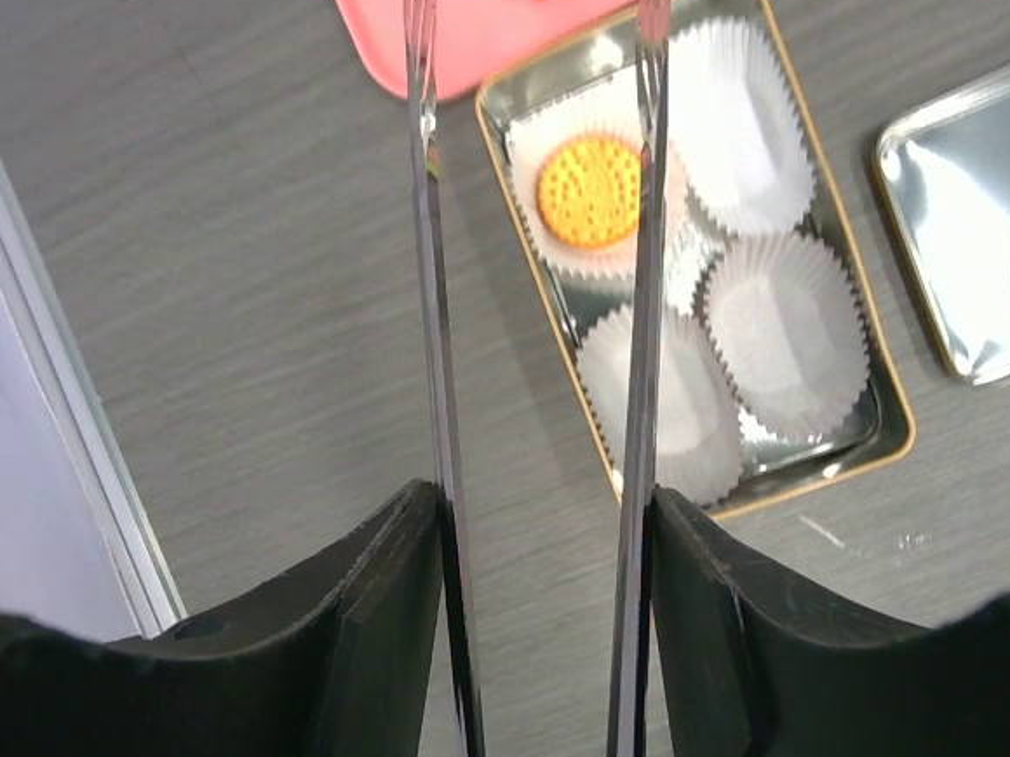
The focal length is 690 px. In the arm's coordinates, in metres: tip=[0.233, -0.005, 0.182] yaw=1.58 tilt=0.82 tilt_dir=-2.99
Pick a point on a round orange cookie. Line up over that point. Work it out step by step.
Round orange cookie: at (589, 178)
Where the gripper would land: (595, 432)
Error right in the picture ≈ -0.004 m
Error up in the picture ≈ 0.108 m
Picture right, in the arm's axes = (cos(yaw), sin(yaw)) = (cos(1.58), sin(1.58)) = (-0.009, 1.000)
Picture up, in the arm's axes = (-sin(yaw), cos(yaw)) = (-1.000, -0.009)
Move = error right * picture right + error up * picture up = -0.004 * (-0.009, 1.000) + 0.108 * (-1.000, -0.009) = (-0.108, -0.005) m
Target = tip + move = (0.233, -0.005) + (-0.108, -0.005) = (0.125, -0.010) m
Distance to move = sqrt((-0.108)^2 + (-0.005)^2) = 0.108 m
Lined up already (within 0.02 m)? 0.108 >= 0.02, so no
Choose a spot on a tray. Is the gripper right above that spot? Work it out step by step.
Tray: at (996, 174)
Where the gripper would land: (595, 432)
Error right in the picture ≈ 0.166 m
Error up in the picture ≈ 0.108 m
Picture right, in the arm's axes = (cos(yaw), sin(yaw)) = (cos(1.58), sin(1.58)) = (-0.009, 1.000)
Picture up, in the arm's axes = (-sin(yaw), cos(yaw)) = (-1.000, -0.009)
Move = error right * picture right + error up * picture up = 0.166 * (-0.009, 1.000) + 0.108 * (-1.000, -0.009) = (-0.109, 0.165) m
Target = tip + move = (0.233, -0.005) + (-0.109, 0.165) = (0.124, 0.160) m
Distance to move = sqrt((-0.109)^2 + 0.165^2) = 0.198 m
Lined up (within 0.02 m)? 0.198 >= 0.02, so no
